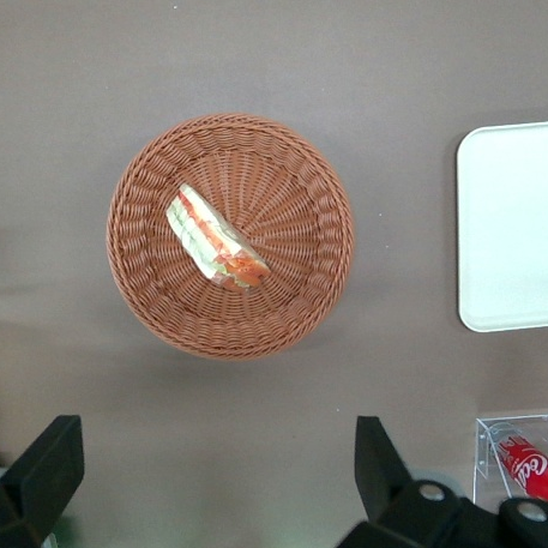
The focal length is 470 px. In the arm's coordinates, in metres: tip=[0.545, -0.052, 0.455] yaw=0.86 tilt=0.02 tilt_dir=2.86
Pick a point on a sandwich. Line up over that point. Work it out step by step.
Sandwich: at (217, 235)
Where the gripper would land: (247, 272)
Error right in the picture ≈ -0.031 m
Error up in the picture ≈ 0.043 m
Picture right, in the arm's axes = (cos(yaw), sin(yaw)) = (cos(0.86), sin(0.86)) = (0.652, 0.758)
Picture up, in the arm's axes = (-sin(yaw), cos(yaw)) = (-0.758, 0.652)
Move = error right × picture right + error up × picture up = -0.031 × (0.652, 0.758) + 0.043 × (-0.758, 0.652) = (-0.053, 0.005) m
Goal = tip + move = (0.545, -0.052) + (-0.053, 0.005) = (0.492, -0.047) m
Distance to move = √((-0.053)² + 0.005²) = 0.053 m
Lined up to begin with (within 0.02 m)? 0.053 ≥ 0.02, so no
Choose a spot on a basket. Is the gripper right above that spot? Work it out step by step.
Basket: at (143, 285)
Where the gripper would land: (247, 272)
Error right in the picture ≈ -0.133 m
Error up in the picture ≈ -0.023 m
Picture right, in the arm's axes = (cos(yaw), sin(yaw)) = (cos(0.86), sin(0.86)) = (0.652, 0.758)
Picture up, in the arm's axes = (-sin(yaw), cos(yaw)) = (-0.758, 0.652)
Move = error right × picture right + error up × picture up = -0.133 × (0.652, 0.758) + (-0.023) × (-0.758, 0.652) = (-0.069, -0.116) m
Goal = tip + move = (0.545, -0.052) + (-0.069, -0.116) = (0.476, -0.168) m
Distance to move = √((-0.069)² + (-0.116)²) = 0.135 m
Lined up (within 0.02 m)? 0.135 ≥ 0.02, so no
